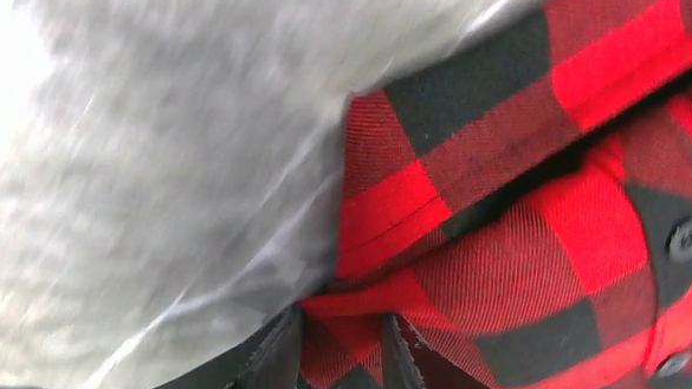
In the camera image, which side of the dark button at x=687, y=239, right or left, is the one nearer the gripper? Left
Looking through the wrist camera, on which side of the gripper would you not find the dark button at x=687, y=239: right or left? Left
